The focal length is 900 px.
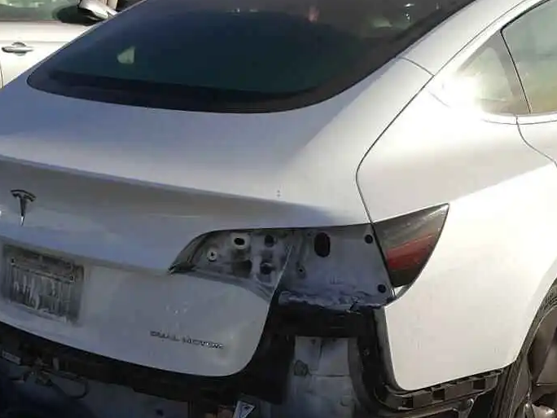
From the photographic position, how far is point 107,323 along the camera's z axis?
213 cm

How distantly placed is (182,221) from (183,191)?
7 cm

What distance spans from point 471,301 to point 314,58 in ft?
2.79

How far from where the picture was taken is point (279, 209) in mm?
2017

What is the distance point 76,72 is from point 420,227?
1313mm

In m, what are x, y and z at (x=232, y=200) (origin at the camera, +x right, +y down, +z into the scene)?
(-0.10, -0.02, 2.03)

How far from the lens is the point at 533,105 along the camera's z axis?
284 cm

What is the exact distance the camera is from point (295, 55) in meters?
2.66

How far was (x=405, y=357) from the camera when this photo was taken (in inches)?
81.5

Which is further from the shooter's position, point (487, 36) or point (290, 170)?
point (487, 36)

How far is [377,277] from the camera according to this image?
2.04 m

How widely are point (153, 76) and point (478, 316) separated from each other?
1.17 metres

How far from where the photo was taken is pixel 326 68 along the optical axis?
2549 millimetres

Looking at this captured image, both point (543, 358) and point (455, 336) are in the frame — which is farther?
point (543, 358)

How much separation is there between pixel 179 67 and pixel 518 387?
1.36 metres

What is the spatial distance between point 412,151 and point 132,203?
0.72 metres

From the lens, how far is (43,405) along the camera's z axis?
8.04 ft

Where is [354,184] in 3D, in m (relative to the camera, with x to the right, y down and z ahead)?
(0.18, -0.06, 2.10)

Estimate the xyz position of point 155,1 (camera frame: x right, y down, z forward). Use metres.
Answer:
(-0.46, -0.77, 3.43)

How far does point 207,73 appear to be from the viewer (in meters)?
2.63

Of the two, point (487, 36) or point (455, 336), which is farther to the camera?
point (487, 36)
